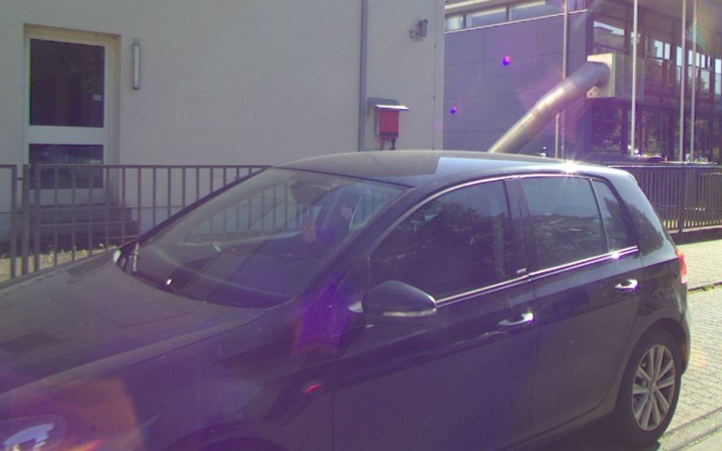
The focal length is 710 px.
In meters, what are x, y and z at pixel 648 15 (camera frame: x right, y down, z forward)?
(10.58, -7.42, 25.25)

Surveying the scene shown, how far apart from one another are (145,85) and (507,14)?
696 inches

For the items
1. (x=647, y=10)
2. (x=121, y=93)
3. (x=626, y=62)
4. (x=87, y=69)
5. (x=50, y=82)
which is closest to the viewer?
(x=121, y=93)

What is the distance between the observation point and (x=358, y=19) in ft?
43.4

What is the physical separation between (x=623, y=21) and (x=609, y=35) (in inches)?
28.0

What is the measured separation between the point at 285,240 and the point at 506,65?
22839mm

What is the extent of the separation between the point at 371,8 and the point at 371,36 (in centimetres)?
52

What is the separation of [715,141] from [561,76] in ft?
35.0

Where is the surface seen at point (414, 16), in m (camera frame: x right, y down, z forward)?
(1.09, -4.07, 14.10)

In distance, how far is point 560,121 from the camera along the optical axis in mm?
23698

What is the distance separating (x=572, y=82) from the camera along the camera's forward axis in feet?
71.1

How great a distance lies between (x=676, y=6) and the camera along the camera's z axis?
25833 millimetres

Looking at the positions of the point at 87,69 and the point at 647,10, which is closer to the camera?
the point at 87,69

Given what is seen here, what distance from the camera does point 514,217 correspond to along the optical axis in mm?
3204

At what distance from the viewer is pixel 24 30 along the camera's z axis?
10091 mm

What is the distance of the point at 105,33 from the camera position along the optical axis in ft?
35.3

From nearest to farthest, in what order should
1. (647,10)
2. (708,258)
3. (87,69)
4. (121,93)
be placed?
(708,258), (121,93), (87,69), (647,10)

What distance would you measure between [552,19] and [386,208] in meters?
22.9

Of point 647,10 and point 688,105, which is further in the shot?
point 688,105

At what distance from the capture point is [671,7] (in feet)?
85.0

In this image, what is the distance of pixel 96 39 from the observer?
10.7m

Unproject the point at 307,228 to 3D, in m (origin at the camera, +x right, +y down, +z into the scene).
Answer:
(-0.25, 0.01, 3.35)

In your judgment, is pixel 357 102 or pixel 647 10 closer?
pixel 357 102
